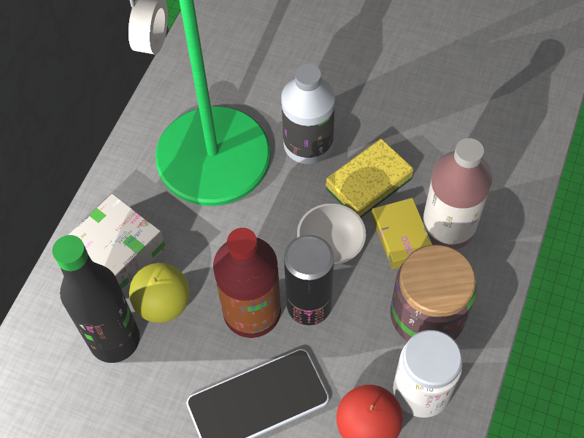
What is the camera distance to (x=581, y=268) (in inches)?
72.57

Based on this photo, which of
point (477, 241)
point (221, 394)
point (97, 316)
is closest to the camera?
point (97, 316)

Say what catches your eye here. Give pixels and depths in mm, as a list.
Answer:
- sponge (369, 178): 1139 mm

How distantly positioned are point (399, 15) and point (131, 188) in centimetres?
45.4

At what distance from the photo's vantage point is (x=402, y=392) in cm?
98.0

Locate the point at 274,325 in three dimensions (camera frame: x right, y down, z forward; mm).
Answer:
(-21, 123, 1067)

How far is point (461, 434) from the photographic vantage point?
100.8 cm

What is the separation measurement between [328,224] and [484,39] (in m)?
0.37

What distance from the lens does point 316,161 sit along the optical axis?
3.867 feet

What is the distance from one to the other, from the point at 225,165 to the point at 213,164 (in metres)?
0.01

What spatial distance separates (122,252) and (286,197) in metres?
0.22

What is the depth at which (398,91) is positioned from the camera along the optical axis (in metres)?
1.23

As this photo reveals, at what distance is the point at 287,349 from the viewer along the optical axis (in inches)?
41.73

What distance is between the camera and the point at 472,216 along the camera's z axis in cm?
105.1

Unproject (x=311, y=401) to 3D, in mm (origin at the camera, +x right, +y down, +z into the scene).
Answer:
(22, 203, 1021)

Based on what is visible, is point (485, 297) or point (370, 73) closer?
point (485, 297)

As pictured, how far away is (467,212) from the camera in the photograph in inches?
40.84

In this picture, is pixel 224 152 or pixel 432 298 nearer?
pixel 432 298
